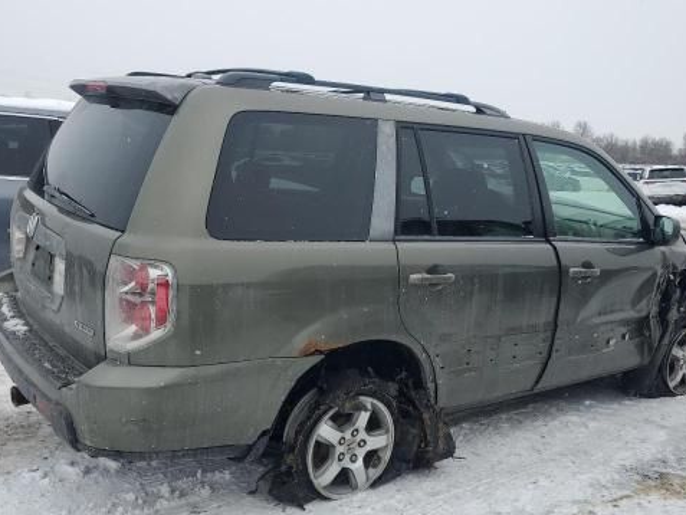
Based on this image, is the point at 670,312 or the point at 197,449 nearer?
the point at 197,449

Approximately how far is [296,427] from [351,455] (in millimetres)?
369

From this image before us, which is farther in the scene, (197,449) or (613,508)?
(613,508)

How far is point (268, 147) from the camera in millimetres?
2818

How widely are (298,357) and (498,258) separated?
117cm

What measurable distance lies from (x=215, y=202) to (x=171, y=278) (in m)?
0.34

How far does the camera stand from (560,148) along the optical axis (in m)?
3.93

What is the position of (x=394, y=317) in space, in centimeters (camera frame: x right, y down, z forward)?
(23, 26, 304)

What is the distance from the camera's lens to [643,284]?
13.8 feet

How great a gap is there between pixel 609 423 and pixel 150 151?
319cm

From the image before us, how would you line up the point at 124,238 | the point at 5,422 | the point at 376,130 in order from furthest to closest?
the point at 5,422 > the point at 376,130 > the point at 124,238

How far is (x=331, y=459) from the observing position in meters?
3.11

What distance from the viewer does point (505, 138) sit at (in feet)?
12.0

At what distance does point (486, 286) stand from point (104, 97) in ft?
6.43

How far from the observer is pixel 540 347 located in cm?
366

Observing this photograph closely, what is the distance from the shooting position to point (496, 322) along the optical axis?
3.42 metres

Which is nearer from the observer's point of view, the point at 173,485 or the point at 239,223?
the point at 239,223

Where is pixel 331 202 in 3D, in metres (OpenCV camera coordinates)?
(-0.05, -0.23, 2.94)

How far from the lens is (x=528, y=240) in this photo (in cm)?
357

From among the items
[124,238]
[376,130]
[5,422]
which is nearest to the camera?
[124,238]

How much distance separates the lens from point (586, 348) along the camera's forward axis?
394 cm

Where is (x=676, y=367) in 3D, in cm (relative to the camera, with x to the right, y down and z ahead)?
(230, 76, 472)

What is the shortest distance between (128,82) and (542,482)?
8.86 feet
